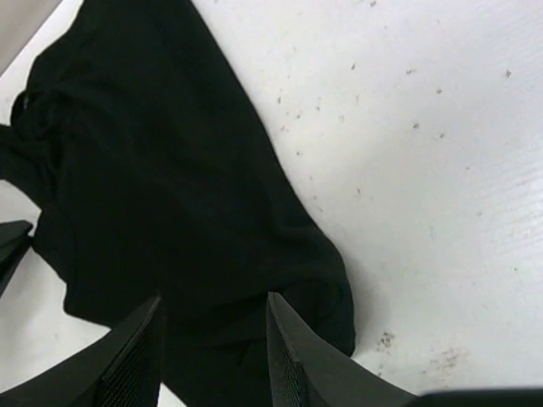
How far do the fingertips need to slide left or right to match up with the black cloth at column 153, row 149?
a. left: 5.2 cm
b. right: 5.2 cm
a

Along the approach axis only, how far from the fingertips to the black cloth?
a. 35.1 cm
b. 21.3 cm
b

